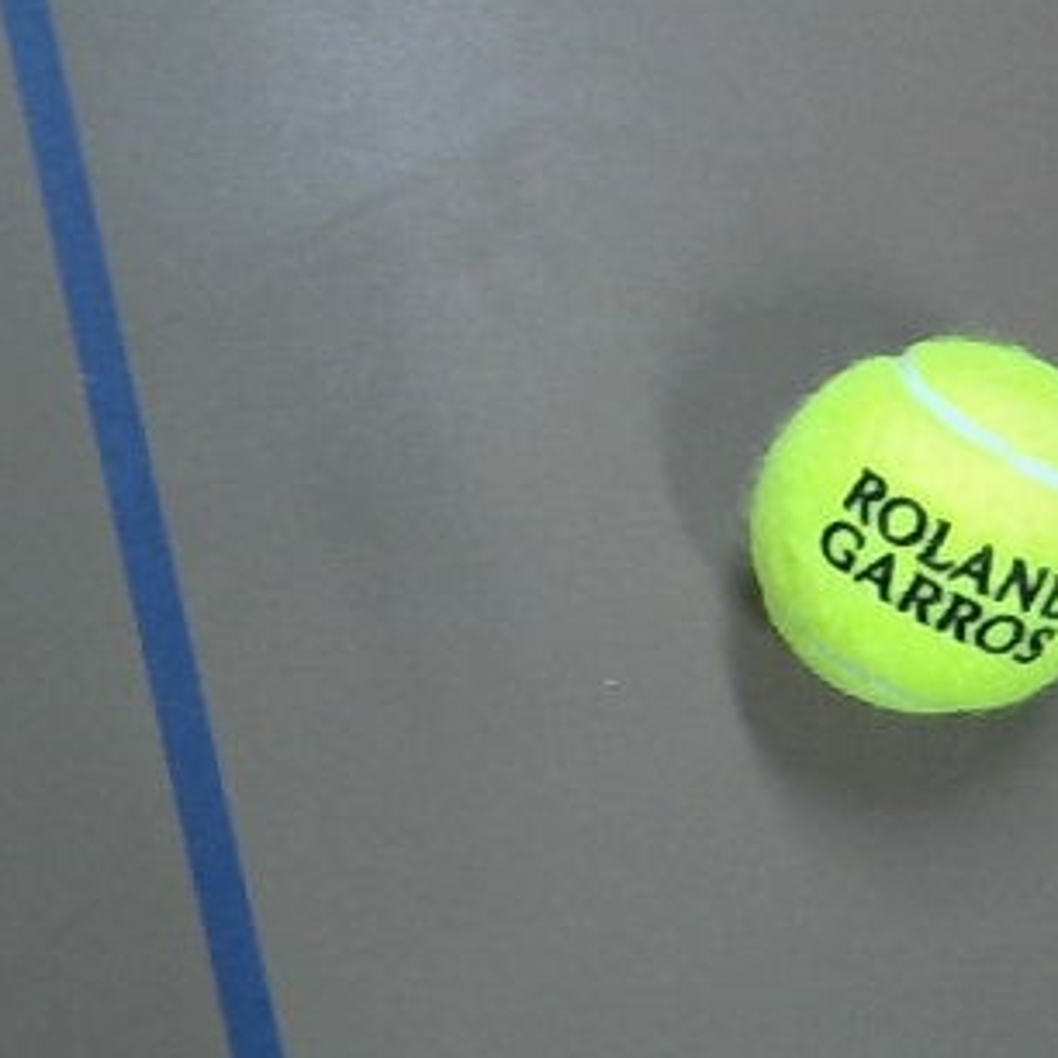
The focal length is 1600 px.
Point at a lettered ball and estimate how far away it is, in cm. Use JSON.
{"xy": [942, 520], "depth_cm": 26.7}
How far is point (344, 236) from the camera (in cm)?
33.7
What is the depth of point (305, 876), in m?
0.323
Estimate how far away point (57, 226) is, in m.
0.337
